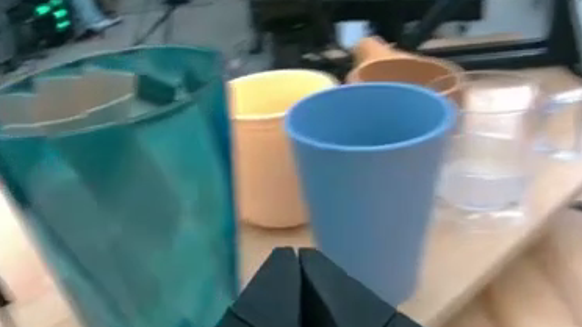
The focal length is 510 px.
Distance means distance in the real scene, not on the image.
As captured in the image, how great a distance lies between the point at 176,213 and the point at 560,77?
2.148 feet

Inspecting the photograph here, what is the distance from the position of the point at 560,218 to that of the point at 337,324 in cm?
39.9

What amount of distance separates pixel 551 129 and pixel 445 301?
13.0cm

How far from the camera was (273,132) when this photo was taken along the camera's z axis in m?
0.308

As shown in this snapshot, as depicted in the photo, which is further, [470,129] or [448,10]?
[448,10]

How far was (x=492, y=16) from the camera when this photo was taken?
2.836 ft

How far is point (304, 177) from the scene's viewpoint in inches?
9.73

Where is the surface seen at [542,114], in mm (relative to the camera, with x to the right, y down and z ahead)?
(148, -28, 314)

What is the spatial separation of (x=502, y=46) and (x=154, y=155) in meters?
0.726

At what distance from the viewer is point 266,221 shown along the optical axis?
0.346 metres

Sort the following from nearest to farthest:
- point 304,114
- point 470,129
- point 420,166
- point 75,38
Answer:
point 420,166, point 304,114, point 470,129, point 75,38

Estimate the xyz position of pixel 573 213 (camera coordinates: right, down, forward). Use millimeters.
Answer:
(222, 40, 416)

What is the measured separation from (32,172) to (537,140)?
287 mm

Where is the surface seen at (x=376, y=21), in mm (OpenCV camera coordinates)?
(155, -263, 965)

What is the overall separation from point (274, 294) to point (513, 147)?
27.2 centimetres

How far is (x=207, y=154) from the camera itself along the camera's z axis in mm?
164

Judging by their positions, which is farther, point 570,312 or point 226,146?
point 570,312

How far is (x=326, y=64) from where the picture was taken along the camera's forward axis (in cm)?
74.7

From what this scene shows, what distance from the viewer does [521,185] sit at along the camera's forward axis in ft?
1.092

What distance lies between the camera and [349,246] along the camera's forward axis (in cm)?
25.7

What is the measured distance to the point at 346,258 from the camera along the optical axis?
0.263 meters

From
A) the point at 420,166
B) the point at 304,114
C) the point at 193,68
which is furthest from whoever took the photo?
the point at 304,114

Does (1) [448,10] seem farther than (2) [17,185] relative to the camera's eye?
Yes
